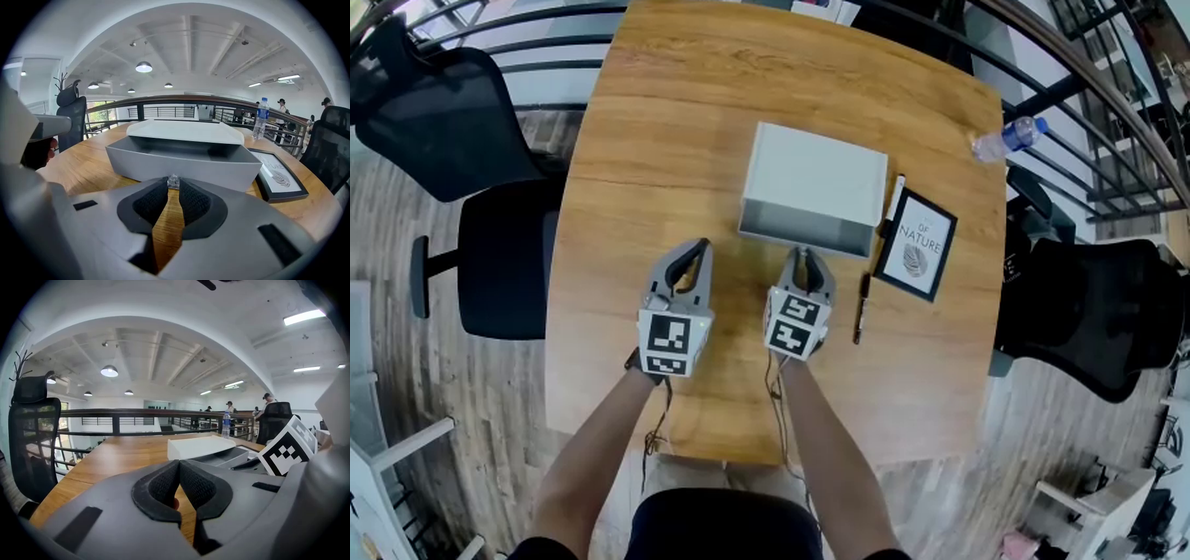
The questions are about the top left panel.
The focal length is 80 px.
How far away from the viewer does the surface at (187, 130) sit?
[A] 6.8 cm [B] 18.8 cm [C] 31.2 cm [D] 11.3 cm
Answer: [B]
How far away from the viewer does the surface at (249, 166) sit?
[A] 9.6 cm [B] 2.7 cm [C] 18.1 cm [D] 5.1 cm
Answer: [A]
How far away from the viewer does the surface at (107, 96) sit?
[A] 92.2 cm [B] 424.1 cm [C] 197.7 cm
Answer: [B]
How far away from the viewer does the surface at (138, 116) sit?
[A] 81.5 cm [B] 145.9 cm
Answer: [A]
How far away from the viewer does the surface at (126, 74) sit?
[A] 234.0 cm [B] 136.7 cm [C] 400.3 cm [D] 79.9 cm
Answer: [C]
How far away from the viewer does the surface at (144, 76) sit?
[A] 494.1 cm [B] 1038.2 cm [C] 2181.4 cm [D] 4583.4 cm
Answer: [A]
